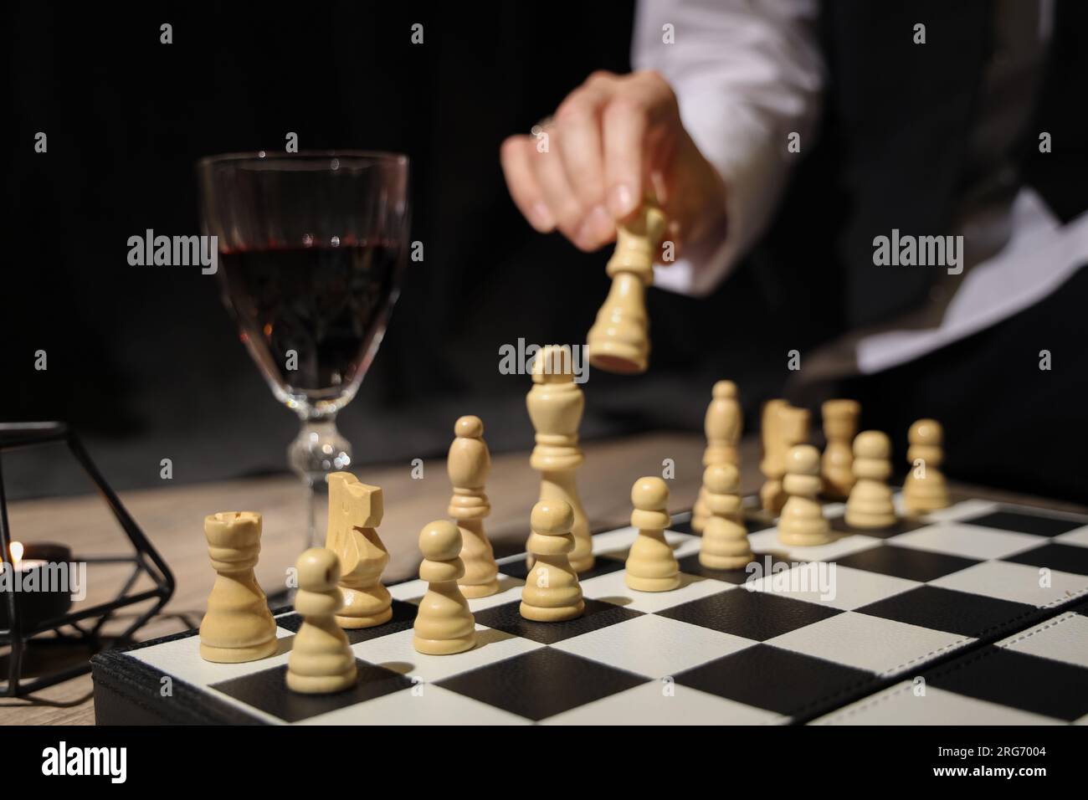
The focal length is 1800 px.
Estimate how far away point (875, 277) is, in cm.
95.0
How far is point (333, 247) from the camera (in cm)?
64.4
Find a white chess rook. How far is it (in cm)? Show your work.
Location: (235, 592)
Edges: (233, 511), (238, 662)
Apparent span = √((238 − 233)² + (662 − 511)²) = 151 px
True span ≈ 4.6 cm
Depth = focal length × true span ÷ apparent span = 1800 × 4.6 ÷ 151 = 54.8 cm
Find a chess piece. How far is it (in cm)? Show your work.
Location: (561, 441)
Edges: (547, 347), (577, 571)
Apparent span = √((577 − 547)² + (571 − 347)²) = 226 px
True span ≈ 8.2 cm
Depth = focal length × true span ÷ apparent span = 1800 × 8.2 ÷ 226 = 65.3 cm
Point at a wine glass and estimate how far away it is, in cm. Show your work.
Location: (308, 278)
Edges: (301, 154), (318, 542)
Apparent span = √((318 − 301)² + (542 − 154)²) = 388 px
True span ≈ 14.1 cm
Depth = focal length × true span ÷ apparent span = 1800 × 14.1 ÷ 388 = 65.4 cm
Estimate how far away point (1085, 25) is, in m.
0.910
